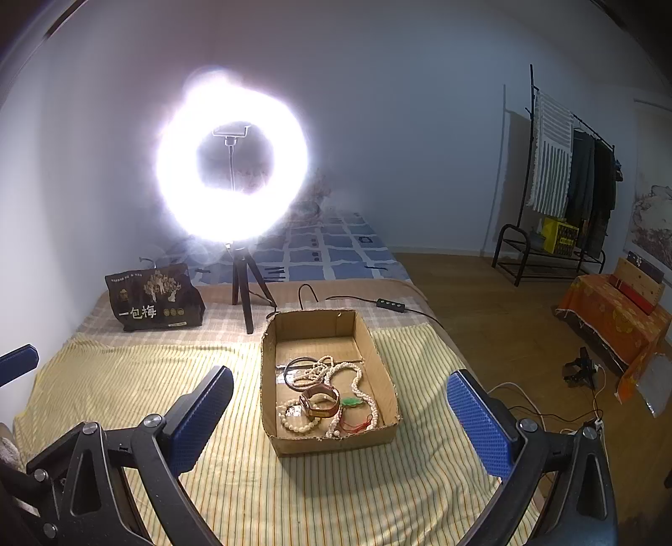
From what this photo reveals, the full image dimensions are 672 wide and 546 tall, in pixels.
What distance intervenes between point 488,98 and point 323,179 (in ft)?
5.21

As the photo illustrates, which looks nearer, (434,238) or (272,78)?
(272,78)

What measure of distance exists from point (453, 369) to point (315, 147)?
5.192 feet

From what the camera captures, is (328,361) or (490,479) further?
(328,361)

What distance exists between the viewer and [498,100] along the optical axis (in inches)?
52.79

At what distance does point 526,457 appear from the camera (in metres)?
0.05

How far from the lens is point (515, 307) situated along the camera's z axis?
50.84 inches

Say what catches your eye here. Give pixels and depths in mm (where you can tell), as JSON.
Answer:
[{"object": "brown-strap watch", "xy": [321, 400], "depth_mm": 381}, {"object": "yellow striped cloth", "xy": [125, 378], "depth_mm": 356}, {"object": "small tripod", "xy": [246, 289], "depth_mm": 527}, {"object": "dark bangle", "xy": [293, 370]}, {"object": "open cardboard box", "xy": [269, 378], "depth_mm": 373}, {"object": "bead bracelet", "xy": [293, 422]}]

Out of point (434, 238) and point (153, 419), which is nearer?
point (153, 419)

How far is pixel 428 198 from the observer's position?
1768 mm

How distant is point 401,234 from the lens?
189.5cm

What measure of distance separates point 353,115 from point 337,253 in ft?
3.61

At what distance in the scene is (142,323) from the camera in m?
0.48

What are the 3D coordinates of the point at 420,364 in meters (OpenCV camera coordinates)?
(0.153, 0.136, 0.450)

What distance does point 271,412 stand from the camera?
1.074 ft

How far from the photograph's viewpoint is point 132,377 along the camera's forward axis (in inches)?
14.21

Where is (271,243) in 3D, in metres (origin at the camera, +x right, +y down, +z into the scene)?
(-0.281, -0.203, 1.062)

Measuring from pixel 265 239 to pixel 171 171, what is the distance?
0.74 metres
